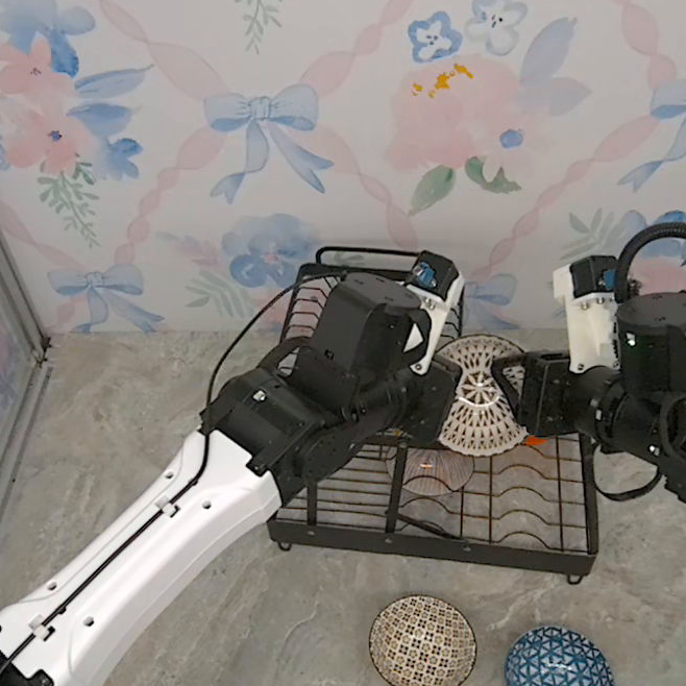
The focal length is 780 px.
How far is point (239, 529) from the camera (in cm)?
49.9
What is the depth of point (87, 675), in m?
0.436
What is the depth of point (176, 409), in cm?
113.7
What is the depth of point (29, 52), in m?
0.916
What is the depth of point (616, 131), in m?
1.003
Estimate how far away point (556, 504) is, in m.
1.024
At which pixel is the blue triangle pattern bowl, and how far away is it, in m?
(558, 676), 0.883 m
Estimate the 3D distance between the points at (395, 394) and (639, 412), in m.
0.182
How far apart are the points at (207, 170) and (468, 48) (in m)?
0.368
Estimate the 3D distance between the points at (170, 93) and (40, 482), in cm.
53.8
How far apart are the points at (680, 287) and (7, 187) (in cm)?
98.2
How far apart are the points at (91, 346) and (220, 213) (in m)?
0.320
